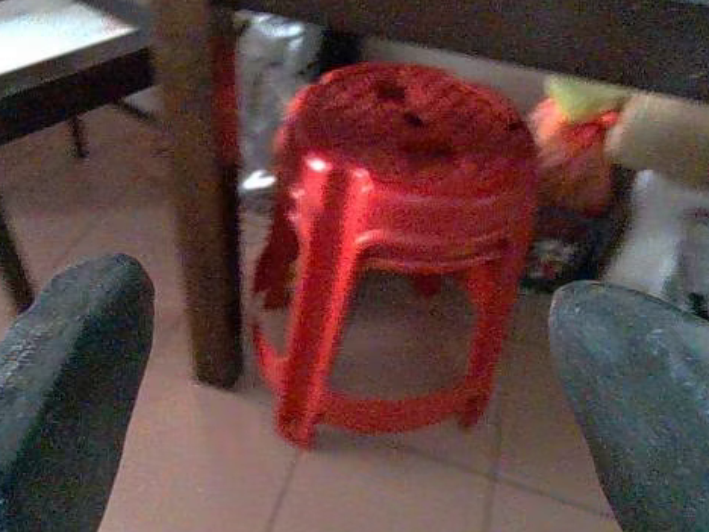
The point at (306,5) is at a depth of 471 millimetres.
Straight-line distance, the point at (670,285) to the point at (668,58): 614 millimetres.
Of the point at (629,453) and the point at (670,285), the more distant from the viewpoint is the point at (670,285).
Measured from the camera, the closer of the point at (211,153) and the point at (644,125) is the point at (211,153).
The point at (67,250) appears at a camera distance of 1080 millimetres.
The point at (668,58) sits 422 millimetres from the camera.
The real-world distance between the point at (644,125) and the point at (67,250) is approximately 974 millimetres.
